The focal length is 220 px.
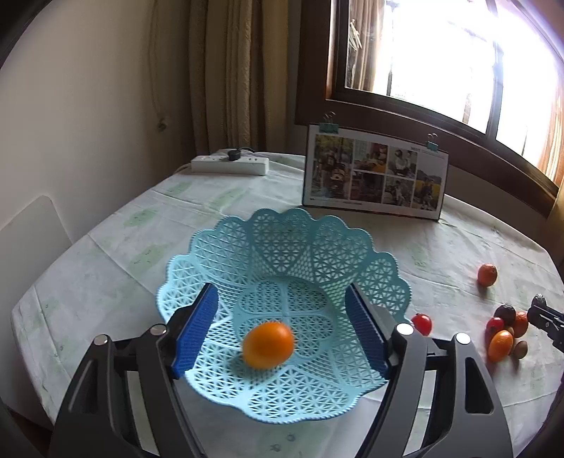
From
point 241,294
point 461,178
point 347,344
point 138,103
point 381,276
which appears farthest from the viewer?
point 461,178

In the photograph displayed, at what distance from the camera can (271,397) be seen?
0.388ft

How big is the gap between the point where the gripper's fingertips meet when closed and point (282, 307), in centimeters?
8.7

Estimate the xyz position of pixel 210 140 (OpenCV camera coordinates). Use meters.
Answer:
(-0.267, -0.349, 0.760)

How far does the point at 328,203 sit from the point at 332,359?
0.264 m

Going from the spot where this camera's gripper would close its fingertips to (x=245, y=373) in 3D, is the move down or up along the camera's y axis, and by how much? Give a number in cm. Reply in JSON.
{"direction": "down", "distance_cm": 7.8}

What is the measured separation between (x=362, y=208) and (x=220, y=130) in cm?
62.1

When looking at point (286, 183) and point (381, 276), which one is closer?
point (381, 276)

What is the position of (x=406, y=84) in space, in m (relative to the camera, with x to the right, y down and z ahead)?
(0.554, -0.637, 0.661)

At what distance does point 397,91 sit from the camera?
699 mm

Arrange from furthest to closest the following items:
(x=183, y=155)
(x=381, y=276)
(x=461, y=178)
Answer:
(x=183, y=155)
(x=461, y=178)
(x=381, y=276)

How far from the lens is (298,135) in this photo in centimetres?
80.0

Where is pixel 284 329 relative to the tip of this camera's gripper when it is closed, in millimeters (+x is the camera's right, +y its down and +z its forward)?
(4, 41, 25)

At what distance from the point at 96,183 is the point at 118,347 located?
2.228ft

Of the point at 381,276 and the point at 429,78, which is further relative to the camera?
the point at 429,78

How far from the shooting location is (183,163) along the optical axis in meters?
0.787

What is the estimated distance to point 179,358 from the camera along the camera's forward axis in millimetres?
61

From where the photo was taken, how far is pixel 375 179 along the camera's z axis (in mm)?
347

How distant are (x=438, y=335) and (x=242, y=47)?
833 millimetres

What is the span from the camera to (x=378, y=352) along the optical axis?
66mm

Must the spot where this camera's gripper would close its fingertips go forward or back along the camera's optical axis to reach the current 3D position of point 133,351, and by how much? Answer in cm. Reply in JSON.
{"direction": "back", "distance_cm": 7.1}

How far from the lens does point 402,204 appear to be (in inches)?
14.07

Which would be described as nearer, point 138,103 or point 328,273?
point 328,273

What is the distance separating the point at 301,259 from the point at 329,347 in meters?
0.107

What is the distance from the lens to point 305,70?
2.074 feet

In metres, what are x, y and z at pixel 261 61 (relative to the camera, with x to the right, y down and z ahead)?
(-0.064, -0.579, 0.573)

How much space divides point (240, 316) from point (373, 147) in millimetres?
329
